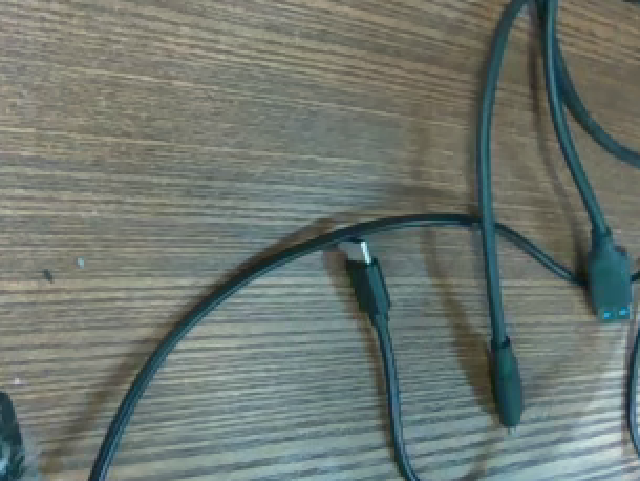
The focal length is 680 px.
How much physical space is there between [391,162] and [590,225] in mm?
93

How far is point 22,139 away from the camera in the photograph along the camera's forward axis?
0.151m

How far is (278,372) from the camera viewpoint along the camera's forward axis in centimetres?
19.0

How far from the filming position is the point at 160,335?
0.565ft

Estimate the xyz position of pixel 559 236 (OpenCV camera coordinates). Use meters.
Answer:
(0.085, -0.002, 0.238)

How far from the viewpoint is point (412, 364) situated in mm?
213

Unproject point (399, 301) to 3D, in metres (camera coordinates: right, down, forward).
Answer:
(0.024, 0.018, 0.207)

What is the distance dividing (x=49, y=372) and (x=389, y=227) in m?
0.097

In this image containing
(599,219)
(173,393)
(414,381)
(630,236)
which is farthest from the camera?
(630,236)

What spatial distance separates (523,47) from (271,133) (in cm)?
9.6

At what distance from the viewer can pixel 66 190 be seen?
6.17 inches

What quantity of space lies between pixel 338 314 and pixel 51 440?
80mm

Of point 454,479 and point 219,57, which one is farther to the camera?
point 454,479

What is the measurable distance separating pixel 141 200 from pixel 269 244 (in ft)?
0.119

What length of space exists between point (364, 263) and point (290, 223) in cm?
2.6

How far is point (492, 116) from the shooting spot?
215 millimetres

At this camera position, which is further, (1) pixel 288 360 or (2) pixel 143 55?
(1) pixel 288 360

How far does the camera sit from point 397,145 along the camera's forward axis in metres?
0.199

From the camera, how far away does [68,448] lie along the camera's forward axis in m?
0.165

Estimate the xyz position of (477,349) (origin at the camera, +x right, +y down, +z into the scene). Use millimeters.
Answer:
(52, 36, 226)

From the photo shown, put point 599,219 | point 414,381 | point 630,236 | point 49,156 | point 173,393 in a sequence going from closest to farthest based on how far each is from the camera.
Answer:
point 49,156 < point 173,393 < point 414,381 < point 599,219 < point 630,236

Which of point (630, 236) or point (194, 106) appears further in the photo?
point (630, 236)

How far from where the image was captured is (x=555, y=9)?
0.217 m
